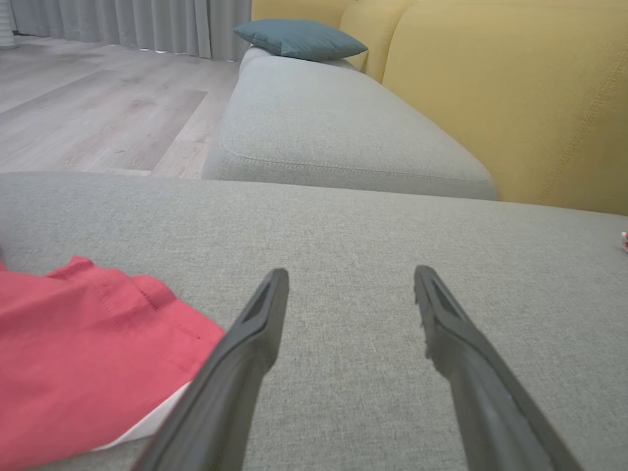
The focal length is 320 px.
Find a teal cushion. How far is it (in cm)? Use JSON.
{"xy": [292, 38], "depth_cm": 137.7}
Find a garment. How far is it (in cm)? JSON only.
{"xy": [69, 347], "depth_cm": 14.7}
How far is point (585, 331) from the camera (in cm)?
23.0
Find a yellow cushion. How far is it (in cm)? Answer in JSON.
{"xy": [572, 86], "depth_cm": 53.7}
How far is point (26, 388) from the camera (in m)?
0.13
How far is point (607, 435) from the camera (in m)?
0.17
